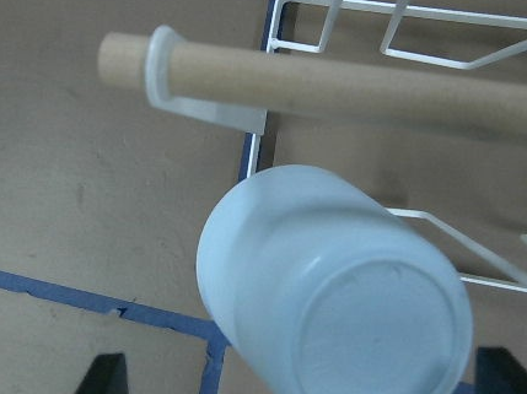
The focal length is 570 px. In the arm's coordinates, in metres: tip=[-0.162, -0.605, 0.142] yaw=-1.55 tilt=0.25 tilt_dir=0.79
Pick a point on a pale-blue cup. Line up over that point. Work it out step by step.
Pale-blue cup: at (333, 305)
Spot straight below the gripper: (298, 367)
Error right in the image ≈ 0.011 m
Error up in the image ≈ 0.021 m
Image right, in the arm's axes = (cos(yaw), sin(yaw)) = (cos(-1.55), sin(-1.55)) = (0.021, -1.000)
Image up, in the arm's axes = (-sin(yaw), cos(yaw)) = (1.000, 0.021)
Move = error right * image right + error up * image up = 0.011 * (0.021, -1.000) + 0.021 * (1.000, 0.021) = (0.021, -0.011) m
Goal = tip + move = (-0.162, -0.605) + (0.021, -0.011) = (-0.141, -0.616) m
Length of the move = sqrt(0.021^2 + (-0.011)^2) = 0.024 m
Lined up to begin with (within 0.02 m)? 0.024 >= 0.02, so no
